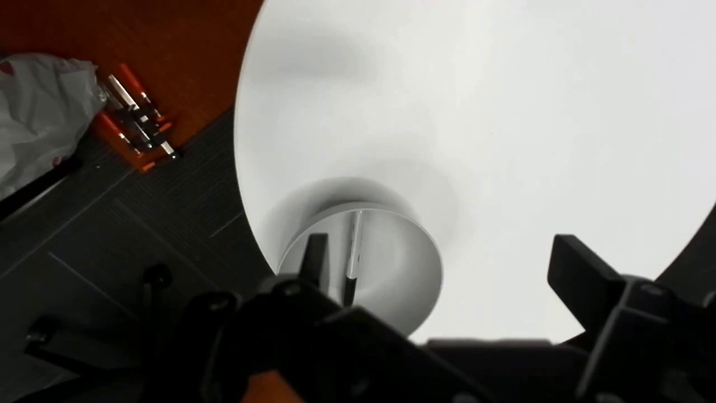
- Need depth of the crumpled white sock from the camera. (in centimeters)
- I can't tell, because I don't see any crumpled white sock.
